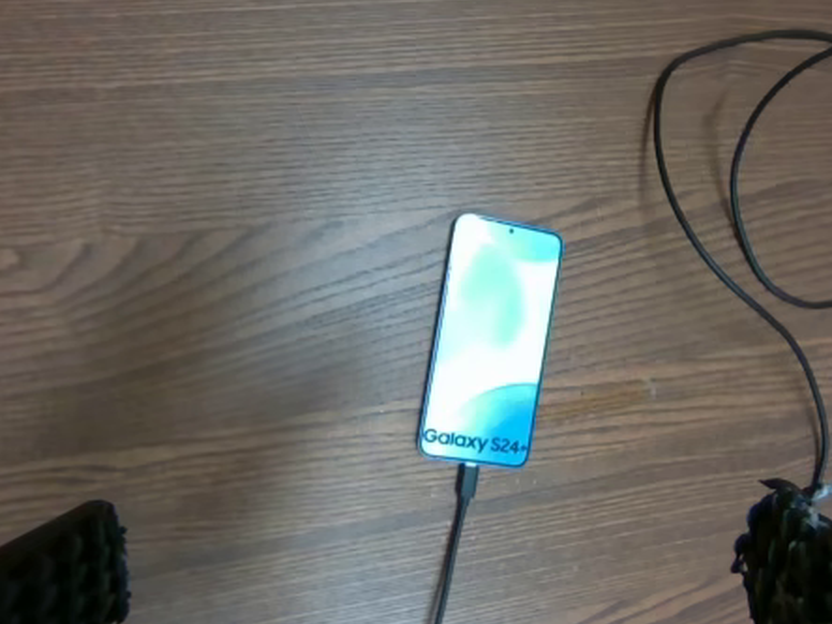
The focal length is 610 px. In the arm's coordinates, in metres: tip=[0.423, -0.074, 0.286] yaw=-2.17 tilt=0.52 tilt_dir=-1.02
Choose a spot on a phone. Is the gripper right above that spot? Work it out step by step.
Phone: pixel (505, 253)
Going straight down, the gripper lands at: (309, 378)
Gap right in the picture ≈ 0.124 m
Gap up in the picture ≈ 0.081 m
Picture right, in the arm's axes = (cos(yaw), sin(yaw)) = (cos(-2.17), sin(-2.17)) = (-0.564, -0.826)
Picture up, in the arm's axes = (-sin(yaw), cos(yaw)) = (0.826, -0.564)
Move = gap right × picture right + gap up × picture up = 0.124 × (-0.564, -0.826) + 0.081 × (0.826, -0.564) = (-0.003, -0.148) m
Goal = tip + move = (0.423, -0.074) + (-0.003, -0.148) = (0.420, -0.222) m
Distance to move = √((-0.003)² + (-0.148)²) = 0.148 m
Lined up (within 0.02 m)? 0.148 ≥ 0.02, so no
